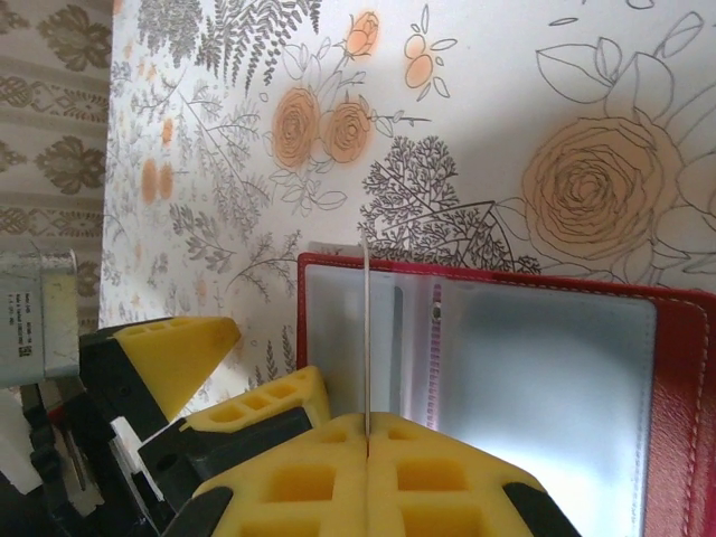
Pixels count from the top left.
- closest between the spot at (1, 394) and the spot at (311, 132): The spot at (1, 394).
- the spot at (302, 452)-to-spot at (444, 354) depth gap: 7.5 cm.
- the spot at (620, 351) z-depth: 11.1 cm.
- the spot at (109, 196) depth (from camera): 46.8 cm.
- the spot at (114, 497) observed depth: 14.1 cm.
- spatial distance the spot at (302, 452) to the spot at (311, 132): 16.7 cm.
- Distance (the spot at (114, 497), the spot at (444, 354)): 11.8 cm.
